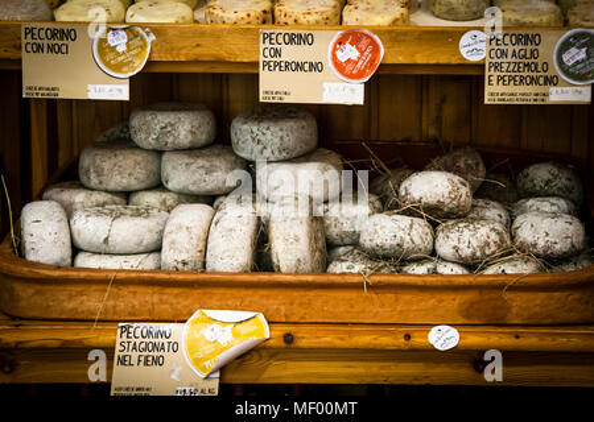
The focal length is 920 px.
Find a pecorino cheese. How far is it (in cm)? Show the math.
Position in the image: (118, 230)
Opposite edges: (71, 230), (164, 227)
Size in pixels = sqrt((164 - 71)^2 + (230 - 227)^2) = 93 px
Actual size ≈ 13.8 cm
Distance = focal length * actual size / size in pixels = 920 * 13.8 / 93 = 136.5 cm
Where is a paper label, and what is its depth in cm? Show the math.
Position in the image: (64, 65)
Opposite edges: (21, 38), (127, 99)
Size in pixels = sqrt((127 - 21)^2 + (99 - 38)^2) = 122 px
Actual size ≈ 17.1 cm
Distance = focal length * actual size / size in pixels = 920 * 17.1 / 122 = 129.0 cm
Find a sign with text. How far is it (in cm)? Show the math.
Position in the image: (316, 65)
Opposite edges: (260, 69), (380, 61)
Size in pixels = sqrt((380 - 260)^2 + (69 - 61)^2) = 120 px
Actual size ≈ 16.7 cm
Distance = focal length * actual size / size in pixels = 920 * 16.7 / 120 = 128.0 cm
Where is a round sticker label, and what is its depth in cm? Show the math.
Position in the image: (355, 54)
Opposite edges: (331, 67), (380, 41)
Size in pixels = sqrt((380 - 331)^2 + (67 - 41)^2) = 55 px
Actual size ≈ 7.7 cm
Distance = focal length * actual size / size in pixels = 920 * 7.7 / 55 = 128.8 cm
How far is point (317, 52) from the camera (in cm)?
127.7
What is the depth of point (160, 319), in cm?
128.2
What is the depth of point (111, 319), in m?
1.29
